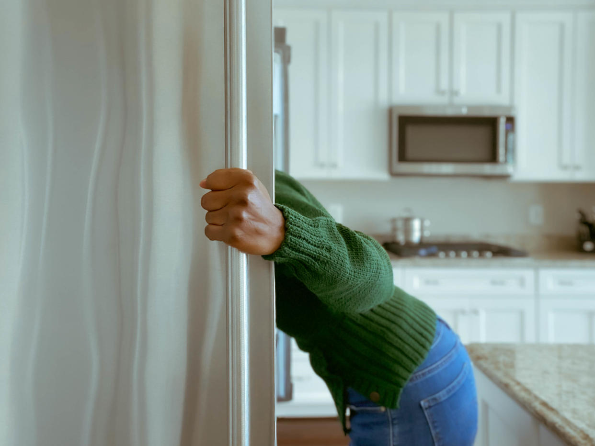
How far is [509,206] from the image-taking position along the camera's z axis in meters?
2.97

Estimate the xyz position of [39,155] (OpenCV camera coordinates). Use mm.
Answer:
(-250, -66, 479)

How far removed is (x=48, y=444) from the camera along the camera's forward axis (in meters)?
0.49

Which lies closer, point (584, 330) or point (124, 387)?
point (124, 387)

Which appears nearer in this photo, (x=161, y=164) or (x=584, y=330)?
(x=161, y=164)

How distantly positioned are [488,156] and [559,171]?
42 cm

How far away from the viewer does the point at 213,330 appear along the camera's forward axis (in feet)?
1.60

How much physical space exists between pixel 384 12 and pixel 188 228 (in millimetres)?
2429

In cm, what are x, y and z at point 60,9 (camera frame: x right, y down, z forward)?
(-23, -21, 48)

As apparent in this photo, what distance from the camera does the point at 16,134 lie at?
0.48 m

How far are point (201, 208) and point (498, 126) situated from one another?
94.1 inches

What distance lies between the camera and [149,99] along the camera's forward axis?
480 mm

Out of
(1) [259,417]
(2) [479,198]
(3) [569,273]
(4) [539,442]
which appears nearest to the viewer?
(1) [259,417]

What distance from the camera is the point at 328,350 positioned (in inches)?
34.9

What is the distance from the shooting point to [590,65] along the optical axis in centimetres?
261

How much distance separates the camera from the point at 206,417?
1.63 ft

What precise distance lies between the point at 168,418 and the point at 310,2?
247 centimetres

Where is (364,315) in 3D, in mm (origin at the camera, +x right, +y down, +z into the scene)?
(118, 163, 874)

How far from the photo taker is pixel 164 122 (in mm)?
481

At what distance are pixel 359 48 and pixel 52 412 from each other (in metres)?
2.43

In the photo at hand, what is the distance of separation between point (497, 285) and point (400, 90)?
1.11 m

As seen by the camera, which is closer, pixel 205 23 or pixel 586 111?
pixel 205 23

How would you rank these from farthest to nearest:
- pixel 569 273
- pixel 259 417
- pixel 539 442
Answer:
1. pixel 569 273
2. pixel 539 442
3. pixel 259 417
